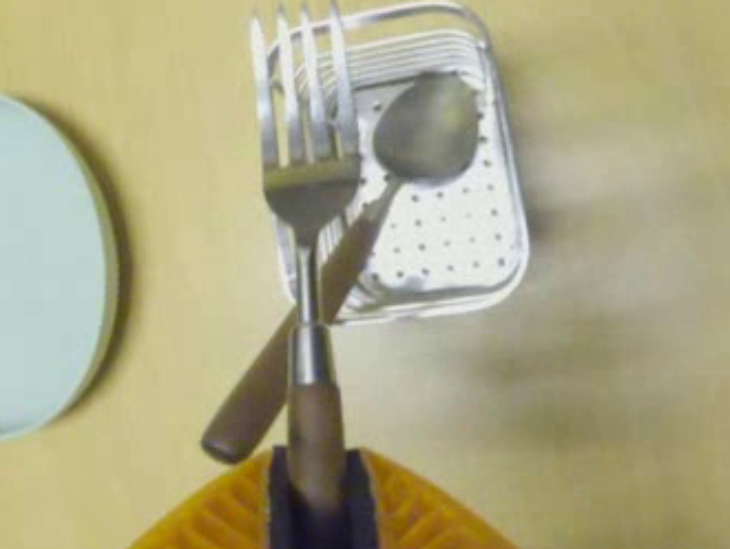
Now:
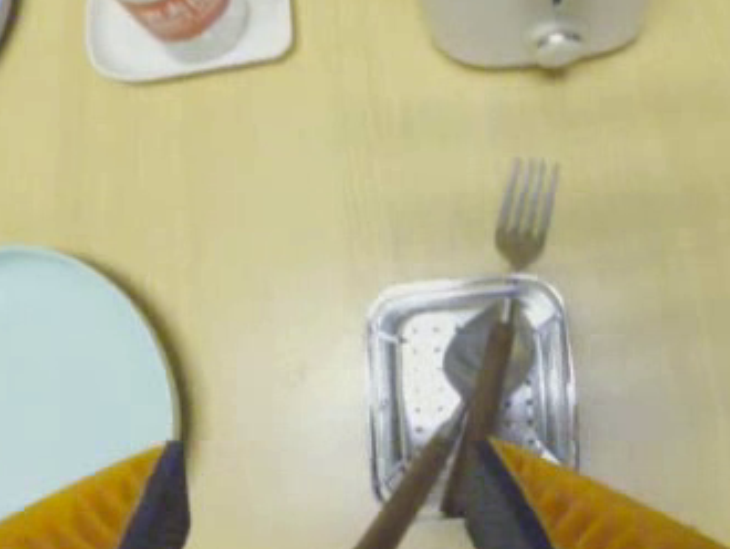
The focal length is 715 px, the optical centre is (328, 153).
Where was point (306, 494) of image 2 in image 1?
[262, 316]
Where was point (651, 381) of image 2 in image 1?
[632, 151]
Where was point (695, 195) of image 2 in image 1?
out of view
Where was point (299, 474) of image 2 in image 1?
[252, 293]
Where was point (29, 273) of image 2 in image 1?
out of view
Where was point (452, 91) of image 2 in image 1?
out of view
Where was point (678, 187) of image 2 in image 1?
out of view
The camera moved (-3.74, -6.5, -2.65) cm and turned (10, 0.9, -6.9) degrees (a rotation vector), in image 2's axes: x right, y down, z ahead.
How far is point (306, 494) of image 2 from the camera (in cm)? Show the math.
Same point in image 1: (262, 316)
Lens distortion: too large to triangulate
Depth ≈ 32.5 cm
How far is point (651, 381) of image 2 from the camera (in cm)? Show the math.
Same point in image 1: (632, 151)
Lens distortion: too large to triangulate
Depth ≈ 30.8 cm
